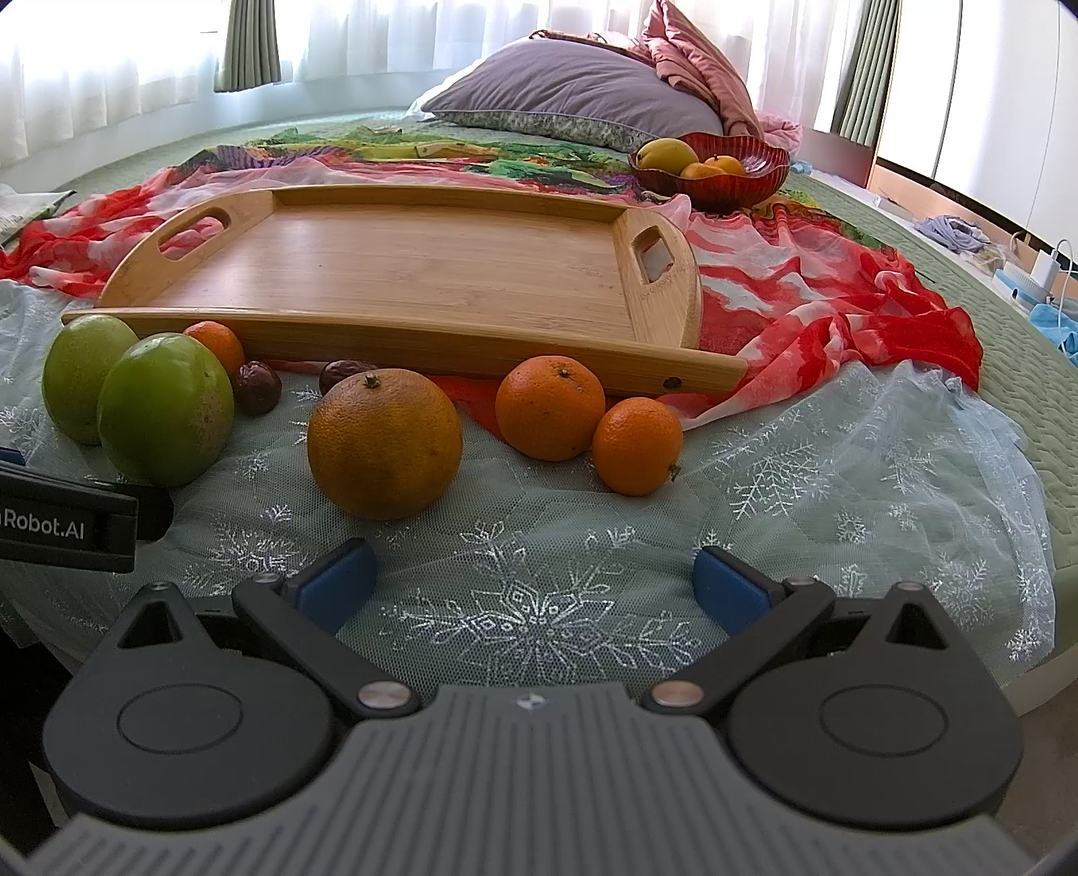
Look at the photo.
Question: To stop the small orange @ (638, 436) from being pushed sideways into the bigger orange @ (383, 433), which side of the small orange @ (638, 436) should a stopper go on, left or right, as the camera sees it? Format: JSON
Answer: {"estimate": "left"}

Question: A hand reaching in from which edge of the photo is more likely to knock the red bowl @ (724, 193), left or right? Format: JSON
Answer: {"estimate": "right"}

